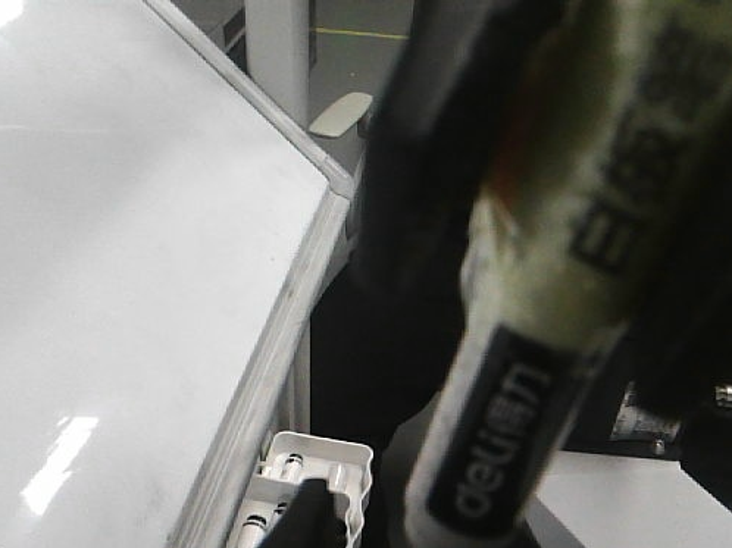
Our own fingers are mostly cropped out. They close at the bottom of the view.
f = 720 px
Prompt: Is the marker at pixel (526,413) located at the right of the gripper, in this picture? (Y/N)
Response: Y

